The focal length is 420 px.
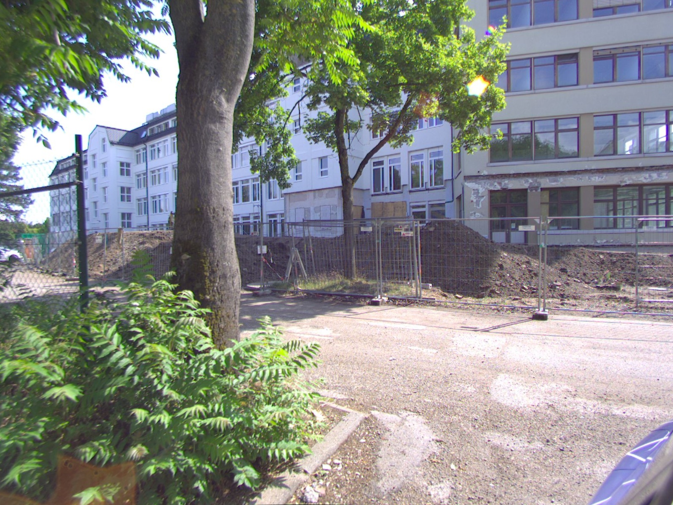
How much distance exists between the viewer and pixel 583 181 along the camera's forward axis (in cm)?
2618

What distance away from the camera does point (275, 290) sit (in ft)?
39.1

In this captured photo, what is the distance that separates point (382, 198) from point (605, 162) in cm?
1642

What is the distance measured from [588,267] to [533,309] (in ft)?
26.0

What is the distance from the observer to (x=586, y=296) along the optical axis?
11.2 m

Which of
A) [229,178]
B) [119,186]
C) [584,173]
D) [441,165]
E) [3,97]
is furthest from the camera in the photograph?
[119,186]

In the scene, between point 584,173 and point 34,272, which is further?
point 584,173

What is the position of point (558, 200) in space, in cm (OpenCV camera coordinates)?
(1356, -305, 2671)

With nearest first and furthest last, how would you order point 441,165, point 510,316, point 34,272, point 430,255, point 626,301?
point 510,316 → point 626,301 → point 430,255 → point 34,272 → point 441,165

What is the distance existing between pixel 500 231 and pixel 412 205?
1645 cm

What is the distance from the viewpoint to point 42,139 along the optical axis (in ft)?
9.74

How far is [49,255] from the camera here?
3036 mm

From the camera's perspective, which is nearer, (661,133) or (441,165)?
(661,133)

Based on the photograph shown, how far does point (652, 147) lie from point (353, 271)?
93.1ft

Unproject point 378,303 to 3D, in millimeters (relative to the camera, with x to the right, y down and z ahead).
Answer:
(976, 1169, 10039)

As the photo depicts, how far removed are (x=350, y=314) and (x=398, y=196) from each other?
28729mm

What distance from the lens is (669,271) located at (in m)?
15.3

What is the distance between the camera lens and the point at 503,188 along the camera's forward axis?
27.2 m

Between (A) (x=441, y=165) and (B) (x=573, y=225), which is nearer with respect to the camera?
(B) (x=573, y=225)

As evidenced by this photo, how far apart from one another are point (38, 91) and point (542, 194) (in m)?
28.5

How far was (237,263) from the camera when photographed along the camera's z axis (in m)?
14.5

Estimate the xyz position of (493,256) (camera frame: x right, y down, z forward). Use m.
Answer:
(4.79, 0.13, 13.22)

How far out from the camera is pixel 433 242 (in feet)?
45.7
